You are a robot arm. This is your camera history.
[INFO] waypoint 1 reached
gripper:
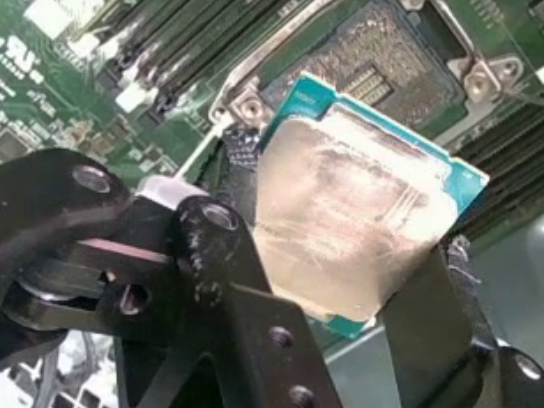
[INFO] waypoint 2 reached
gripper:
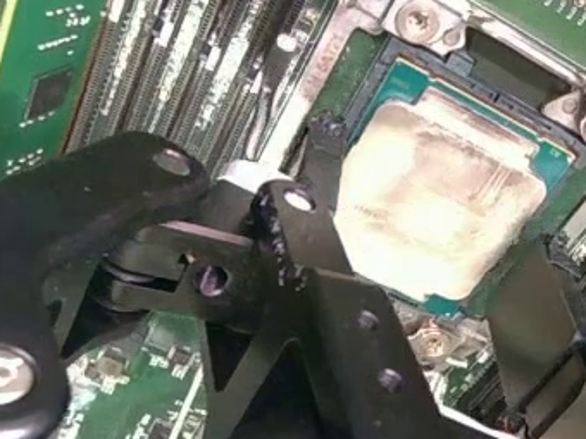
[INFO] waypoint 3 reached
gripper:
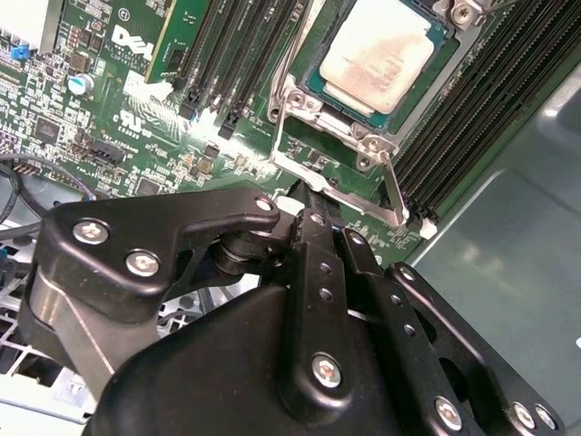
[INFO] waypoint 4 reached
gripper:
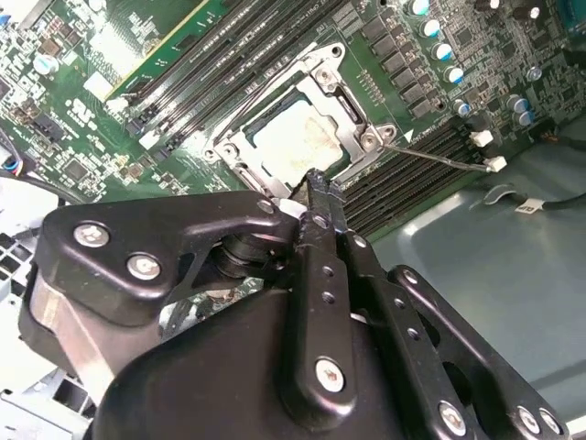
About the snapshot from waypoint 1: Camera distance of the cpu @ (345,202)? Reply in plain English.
By my estimate, the cpu @ (345,202) is 14.3 cm from the camera.
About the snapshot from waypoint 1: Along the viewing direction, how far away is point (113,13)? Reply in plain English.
Seen from the camera, point (113,13) lies at a depth of 25.2 cm.
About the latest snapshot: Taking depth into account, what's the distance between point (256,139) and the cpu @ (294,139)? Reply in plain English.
From point (256,139) to the cpu @ (294,139) it is 2.2 cm.
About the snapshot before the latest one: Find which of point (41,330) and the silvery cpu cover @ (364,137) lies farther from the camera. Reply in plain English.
Ranking point (41,330) and the silvery cpu cover @ (364,137) by depth, the farther comes out as the silvery cpu cover @ (364,137).
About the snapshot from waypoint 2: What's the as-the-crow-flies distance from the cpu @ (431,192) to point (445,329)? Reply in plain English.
A straight line from the cpu @ (431,192) to point (445,329) would be 4.4 cm long.
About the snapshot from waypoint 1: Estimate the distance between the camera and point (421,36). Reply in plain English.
Point (421,36) is at a depth of 25.4 cm.
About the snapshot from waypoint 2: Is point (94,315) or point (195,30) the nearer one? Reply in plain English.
Of point (94,315) and point (195,30), the shallower in depth is point (94,315).
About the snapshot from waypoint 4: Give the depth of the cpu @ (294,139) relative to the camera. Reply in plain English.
The camera is separated from the cpu @ (294,139) by 21.1 cm.
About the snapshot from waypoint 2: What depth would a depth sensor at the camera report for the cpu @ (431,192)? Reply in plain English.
The cpu @ (431,192) has a depth from the camera of 14.9 cm.
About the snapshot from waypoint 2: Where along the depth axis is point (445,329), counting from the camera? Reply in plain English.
The estimated depth of point (445,329) from the camera is 17.4 cm.
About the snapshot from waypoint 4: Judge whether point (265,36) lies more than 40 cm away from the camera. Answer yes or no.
No.
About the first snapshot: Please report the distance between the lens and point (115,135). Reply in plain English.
Point (115,135) is at a depth of 28.0 cm.
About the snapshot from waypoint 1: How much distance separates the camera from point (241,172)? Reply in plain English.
Measured from the camera, point (241,172) is 13.6 cm away.
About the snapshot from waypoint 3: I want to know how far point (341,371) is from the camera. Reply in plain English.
Looking through the camera, point (341,371) is about 6.3 cm away.
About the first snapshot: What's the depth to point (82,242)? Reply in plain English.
Point (82,242) has a depth from the camera of 10.0 cm.
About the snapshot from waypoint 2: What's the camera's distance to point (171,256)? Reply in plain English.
Relative to the camera, point (171,256) sits at a depth of 10.2 cm.
